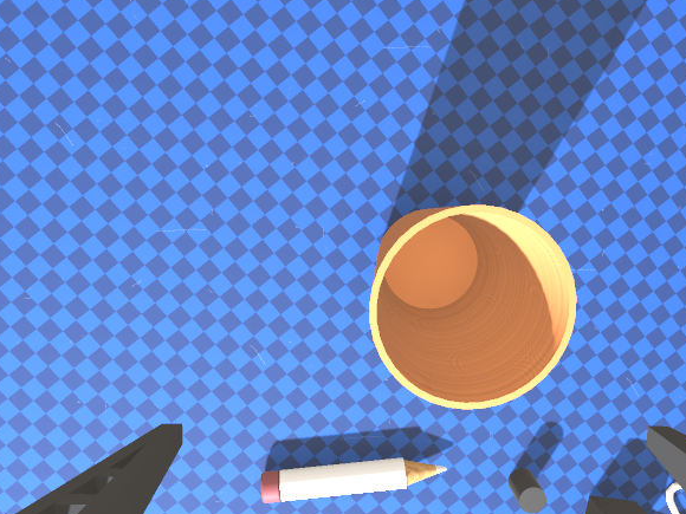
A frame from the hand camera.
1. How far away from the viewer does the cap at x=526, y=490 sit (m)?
Looks like 0.39 meters.
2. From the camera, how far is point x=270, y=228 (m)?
0.38 meters.
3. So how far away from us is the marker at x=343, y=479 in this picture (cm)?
About 39 centimeters.
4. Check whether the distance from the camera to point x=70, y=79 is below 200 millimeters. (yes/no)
No.
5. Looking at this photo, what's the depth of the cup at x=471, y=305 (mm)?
It's roughly 370 millimeters from the lens.
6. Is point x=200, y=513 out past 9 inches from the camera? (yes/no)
Yes.
